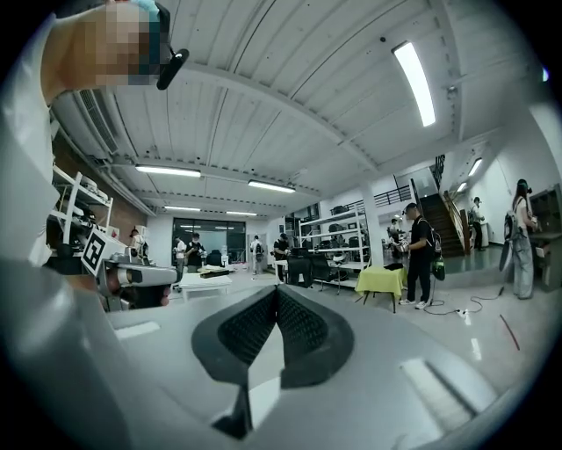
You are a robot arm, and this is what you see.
| the yellow-covered table at (x=383, y=279) camera depth (m) | 1.65 |
| 3D dist the spot at pixel (x=346, y=178) to the spot at pixel (x=241, y=117) (m) | 3.08 |
| the spot at pixel (x=346, y=178) compared to the spot at pixel (x=284, y=127), nearer | spot at pixel (x=284, y=127) |
| nearer of the spot at pixel (x=303, y=184) and the spot at pixel (x=385, y=133) | spot at pixel (x=385, y=133) |
| farther of the spot at pixel (x=290, y=139) and the spot at pixel (x=241, y=117) | spot at pixel (x=290, y=139) |
